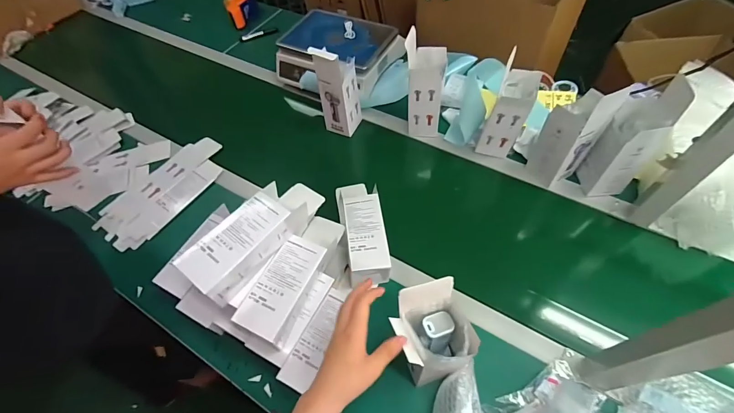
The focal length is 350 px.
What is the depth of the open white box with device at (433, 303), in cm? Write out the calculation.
Opposite edges: (414, 285), (450, 374)
Actual size ≈ 13.3 cm
Size in pixels = √((450 − 414)² + (374 − 285)²) = 96 px
Depth = focal length × actual size ÷ size in pixels = 350 × 13.3 ÷ 96 = 48.5 cm
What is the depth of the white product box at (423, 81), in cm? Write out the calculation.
Opposite edges: (414, 25), (418, 136)
Actual size ≈ 25.0 cm
Size in pixels = √((418 − 414)² + (136 − 25)²) = 111 px
Depth = focal length × actual size ÷ size in pixels = 350 × 25.0 ÷ 111 = 78.8 cm
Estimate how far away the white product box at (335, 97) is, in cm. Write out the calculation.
Opposite edges: (324, 49), (344, 136)
Actual size ≈ 20.9 cm
Size in pixels = √((344 − 324)² + (136 − 49)²) = 89 px
Depth = focal length × actual size ÷ size in pixels = 350 × 20.9 ÷ 89 = 82.2 cm
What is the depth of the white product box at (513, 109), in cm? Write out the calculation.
Opposite edges: (516, 45), (476, 152)
Actual size ≈ 24.0 cm
Size in pixels = √((516 − 476)² + (152 − 45)²) = 114 px
Depth = focal length × actual size ÷ size in pixels = 350 × 24.0 ÷ 114 = 73.7 cm
